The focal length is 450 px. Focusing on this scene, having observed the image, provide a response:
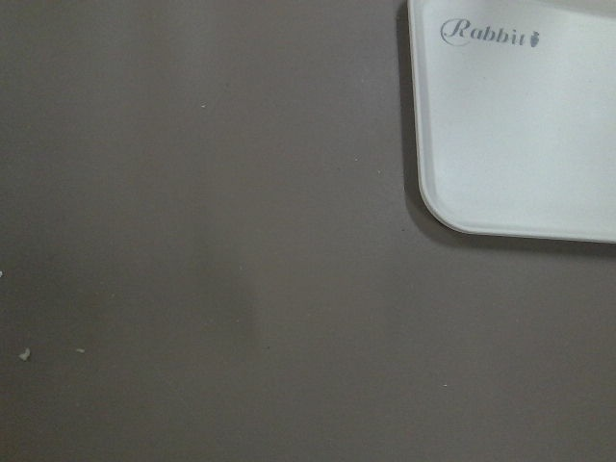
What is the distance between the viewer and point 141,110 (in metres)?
0.293

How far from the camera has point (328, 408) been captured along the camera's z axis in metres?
0.256

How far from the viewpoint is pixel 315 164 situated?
30.1 cm

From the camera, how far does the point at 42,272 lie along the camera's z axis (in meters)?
0.254

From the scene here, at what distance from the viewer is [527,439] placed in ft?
0.882

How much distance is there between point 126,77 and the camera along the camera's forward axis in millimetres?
298

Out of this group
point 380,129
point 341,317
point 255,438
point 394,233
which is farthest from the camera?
point 380,129

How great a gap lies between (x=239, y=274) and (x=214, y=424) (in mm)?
84

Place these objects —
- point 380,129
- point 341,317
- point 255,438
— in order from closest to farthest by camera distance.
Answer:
point 255,438 → point 341,317 → point 380,129

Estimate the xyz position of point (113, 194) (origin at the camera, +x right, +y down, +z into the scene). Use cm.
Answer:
(-11.9, -2.4, 27.3)

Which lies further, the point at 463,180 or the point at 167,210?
the point at 463,180

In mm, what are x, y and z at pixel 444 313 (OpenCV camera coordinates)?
(86, 51, 284)

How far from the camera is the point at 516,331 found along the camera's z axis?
28.8 cm

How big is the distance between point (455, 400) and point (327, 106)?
21.0cm

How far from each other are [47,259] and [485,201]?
27.8cm

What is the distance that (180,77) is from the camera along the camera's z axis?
0.304 meters

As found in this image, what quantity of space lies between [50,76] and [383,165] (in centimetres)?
22.7

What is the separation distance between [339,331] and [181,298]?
95mm

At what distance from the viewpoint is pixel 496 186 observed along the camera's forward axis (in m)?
0.312

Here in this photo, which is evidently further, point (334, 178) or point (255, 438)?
point (334, 178)

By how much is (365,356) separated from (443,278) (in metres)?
0.073

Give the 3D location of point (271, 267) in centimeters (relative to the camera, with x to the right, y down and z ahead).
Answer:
(-2.2, 2.1, 27.5)

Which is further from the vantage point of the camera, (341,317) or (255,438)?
(341,317)
